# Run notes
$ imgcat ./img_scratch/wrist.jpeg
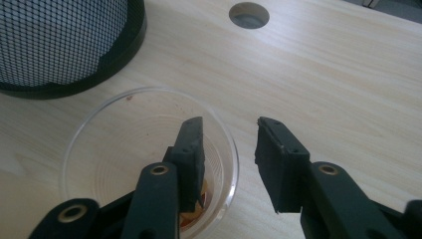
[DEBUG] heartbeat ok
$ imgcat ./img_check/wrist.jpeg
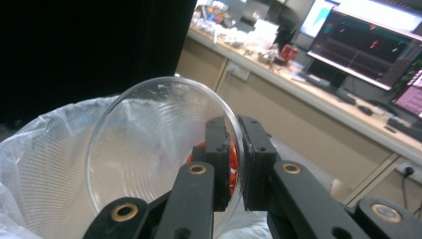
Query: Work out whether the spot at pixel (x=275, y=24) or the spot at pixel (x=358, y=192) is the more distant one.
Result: The spot at pixel (x=275, y=24)
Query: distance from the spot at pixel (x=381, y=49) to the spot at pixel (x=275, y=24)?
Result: Around 0.725 m
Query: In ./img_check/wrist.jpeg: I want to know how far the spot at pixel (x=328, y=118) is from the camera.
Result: Around 1.329 m
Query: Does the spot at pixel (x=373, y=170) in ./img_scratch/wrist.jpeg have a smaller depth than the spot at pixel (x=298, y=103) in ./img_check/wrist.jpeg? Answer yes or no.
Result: Yes
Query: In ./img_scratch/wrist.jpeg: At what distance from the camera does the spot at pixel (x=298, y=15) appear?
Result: Around 0.266 m
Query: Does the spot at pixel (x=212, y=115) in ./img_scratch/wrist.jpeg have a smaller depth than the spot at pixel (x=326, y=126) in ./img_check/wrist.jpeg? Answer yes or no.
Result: Yes
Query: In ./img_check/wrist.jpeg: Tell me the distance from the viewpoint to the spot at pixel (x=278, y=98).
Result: Around 1.458 m
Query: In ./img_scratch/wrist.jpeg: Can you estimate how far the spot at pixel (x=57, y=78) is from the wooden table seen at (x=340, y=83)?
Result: Around 0.272 m
